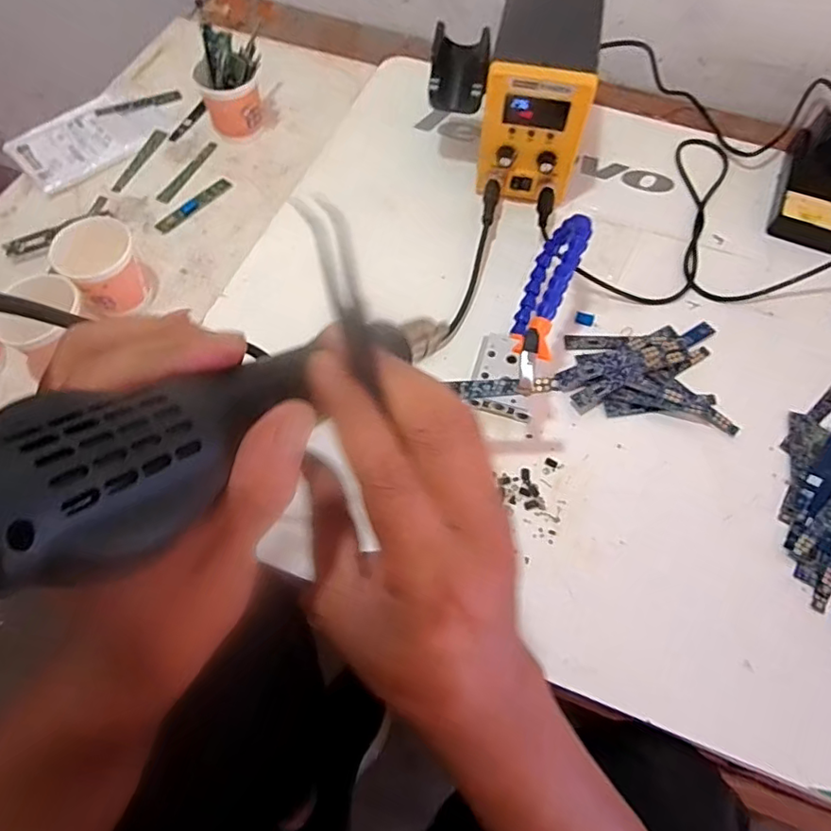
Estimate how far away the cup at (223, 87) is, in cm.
63.5
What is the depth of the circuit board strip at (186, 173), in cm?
64.9
